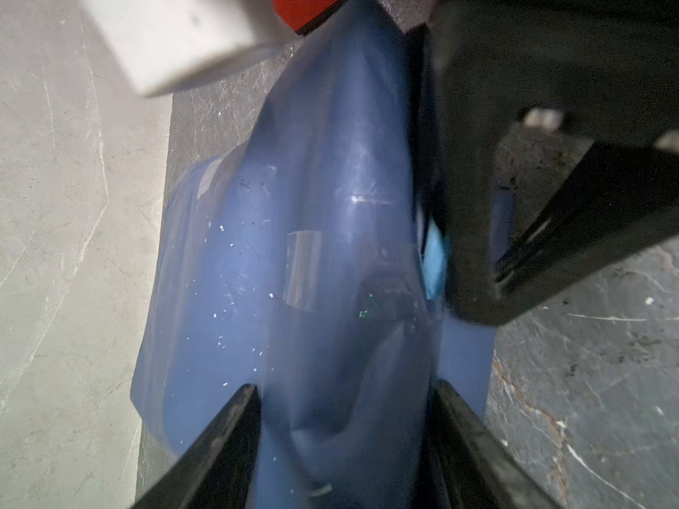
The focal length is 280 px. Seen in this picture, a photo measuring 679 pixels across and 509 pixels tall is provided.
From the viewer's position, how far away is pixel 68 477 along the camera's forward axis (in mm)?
331

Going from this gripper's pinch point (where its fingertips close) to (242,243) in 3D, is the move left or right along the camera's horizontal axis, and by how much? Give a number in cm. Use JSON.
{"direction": "left", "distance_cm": 3.8}

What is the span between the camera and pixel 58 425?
33.5cm

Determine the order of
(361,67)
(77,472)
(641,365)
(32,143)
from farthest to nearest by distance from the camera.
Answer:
(32,143)
(77,472)
(641,365)
(361,67)

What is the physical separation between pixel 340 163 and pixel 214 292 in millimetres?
75

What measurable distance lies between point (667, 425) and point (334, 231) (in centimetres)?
11.5

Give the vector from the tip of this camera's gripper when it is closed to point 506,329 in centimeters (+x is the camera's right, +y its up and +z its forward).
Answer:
(6.6, 1.9, 1.9)

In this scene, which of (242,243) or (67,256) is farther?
(67,256)

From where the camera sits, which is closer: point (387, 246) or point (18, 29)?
point (387, 246)

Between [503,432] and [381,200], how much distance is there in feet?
0.333

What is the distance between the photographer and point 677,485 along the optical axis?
84 millimetres

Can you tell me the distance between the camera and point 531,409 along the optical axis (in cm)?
10.7

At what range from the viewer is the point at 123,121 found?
0.445 meters

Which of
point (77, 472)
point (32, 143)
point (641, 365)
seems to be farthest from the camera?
point (32, 143)

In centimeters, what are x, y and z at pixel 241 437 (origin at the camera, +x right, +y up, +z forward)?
(-2.7, -4.7, 8.1)

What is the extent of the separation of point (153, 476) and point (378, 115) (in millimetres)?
381

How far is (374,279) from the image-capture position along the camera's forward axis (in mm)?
74

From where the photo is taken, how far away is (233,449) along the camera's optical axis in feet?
0.252

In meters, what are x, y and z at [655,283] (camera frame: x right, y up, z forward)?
(0.103, -0.009, 0.091)

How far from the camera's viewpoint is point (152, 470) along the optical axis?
0.299 metres

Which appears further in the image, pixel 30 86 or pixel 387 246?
pixel 30 86

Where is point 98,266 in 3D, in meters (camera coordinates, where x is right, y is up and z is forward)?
(-0.325, -0.014, 0.391)

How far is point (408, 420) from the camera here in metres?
0.076

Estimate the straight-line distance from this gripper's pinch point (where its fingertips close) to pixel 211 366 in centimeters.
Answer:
5.2

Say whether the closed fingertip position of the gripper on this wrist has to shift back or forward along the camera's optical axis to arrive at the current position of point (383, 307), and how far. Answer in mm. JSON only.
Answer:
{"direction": "back", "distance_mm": 23}

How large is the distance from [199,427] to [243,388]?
0.122 ft
